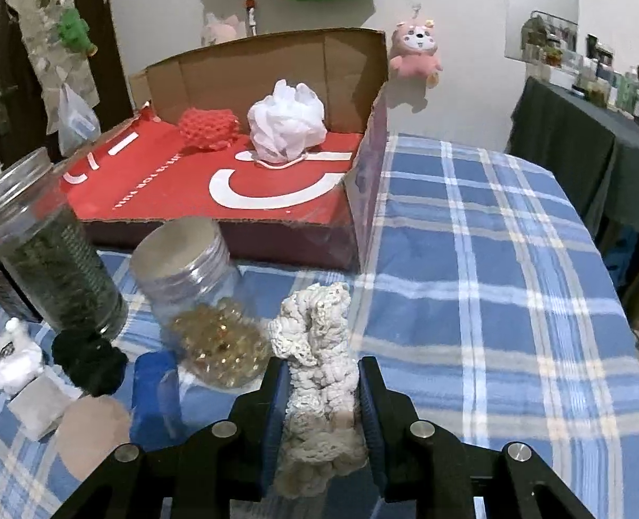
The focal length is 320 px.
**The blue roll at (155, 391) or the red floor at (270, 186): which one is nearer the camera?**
Looks like the blue roll.

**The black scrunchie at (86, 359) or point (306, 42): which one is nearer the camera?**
Looks like the black scrunchie at (86, 359).

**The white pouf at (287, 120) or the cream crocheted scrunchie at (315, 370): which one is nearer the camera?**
Looks like the cream crocheted scrunchie.

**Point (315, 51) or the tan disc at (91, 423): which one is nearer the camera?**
Looks like the tan disc at (91, 423).

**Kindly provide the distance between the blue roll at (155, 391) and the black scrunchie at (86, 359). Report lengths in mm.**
About 48 millimeters.

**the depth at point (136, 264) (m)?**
Point (136, 264) sits about 0.114 meters away.

